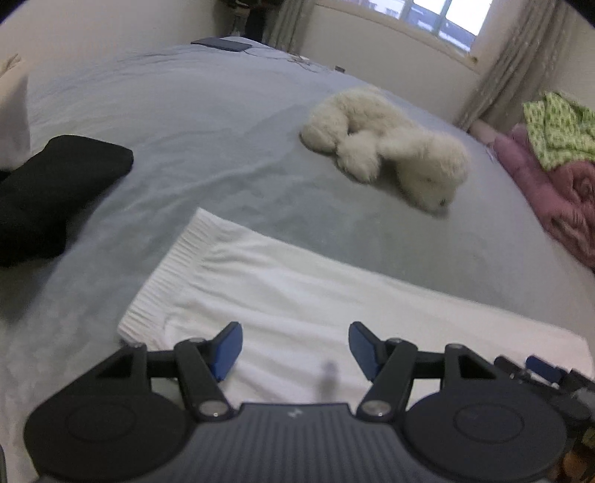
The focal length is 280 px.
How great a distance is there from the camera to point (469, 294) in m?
0.283

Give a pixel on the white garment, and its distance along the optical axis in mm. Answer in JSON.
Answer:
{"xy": [297, 297], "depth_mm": 209}

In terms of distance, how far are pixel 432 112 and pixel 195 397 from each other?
8.013 ft

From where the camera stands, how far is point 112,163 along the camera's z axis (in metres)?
0.229

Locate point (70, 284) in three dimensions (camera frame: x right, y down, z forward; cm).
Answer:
(-17.4, 1.9, 16.1)

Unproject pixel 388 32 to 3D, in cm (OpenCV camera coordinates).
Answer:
(73.1, -179.0, 153.4)

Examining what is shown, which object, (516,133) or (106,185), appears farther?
(516,133)

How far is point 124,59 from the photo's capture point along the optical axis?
59.4 centimetres

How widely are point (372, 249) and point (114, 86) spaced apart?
2.093 ft

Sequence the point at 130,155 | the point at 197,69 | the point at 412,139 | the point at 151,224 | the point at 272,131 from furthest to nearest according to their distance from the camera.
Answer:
the point at 197,69, the point at 272,131, the point at 412,139, the point at 130,155, the point at 151,224

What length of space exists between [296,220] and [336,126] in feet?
0.683

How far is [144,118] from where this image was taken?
350mm

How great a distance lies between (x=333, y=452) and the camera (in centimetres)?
4.7

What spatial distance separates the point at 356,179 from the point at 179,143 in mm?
245

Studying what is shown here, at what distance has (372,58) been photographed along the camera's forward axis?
1725 millimetres

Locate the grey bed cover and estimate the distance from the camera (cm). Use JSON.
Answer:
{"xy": [185, 130], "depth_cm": 34.5}

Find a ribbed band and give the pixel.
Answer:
(167, 268)

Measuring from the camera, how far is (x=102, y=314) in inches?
6.21

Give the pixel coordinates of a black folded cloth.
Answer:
(55, 185)

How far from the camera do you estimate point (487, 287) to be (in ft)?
1.001

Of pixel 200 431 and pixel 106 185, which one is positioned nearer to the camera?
pixel 200 431
